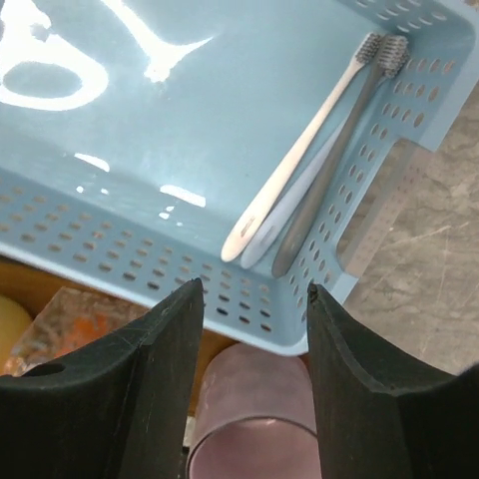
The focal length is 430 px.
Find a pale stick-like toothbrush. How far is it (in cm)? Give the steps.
Pixel: (247, 224)
Opposite edges: (223, 259), (380, 35)
Size in the image = √((380 - 223)² + (259 - 35)²) = 274 px
Real size ≈ 18.1 cm
Distance from the camera = focal length × real size / size in the image = 430 × 18.1 / 274 = 28.4 cm
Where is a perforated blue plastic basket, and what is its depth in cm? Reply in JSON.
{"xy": [75, 130], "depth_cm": 28.8}
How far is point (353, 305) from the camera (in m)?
0.353
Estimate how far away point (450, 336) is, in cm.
37.2
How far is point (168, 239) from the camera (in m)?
0.313
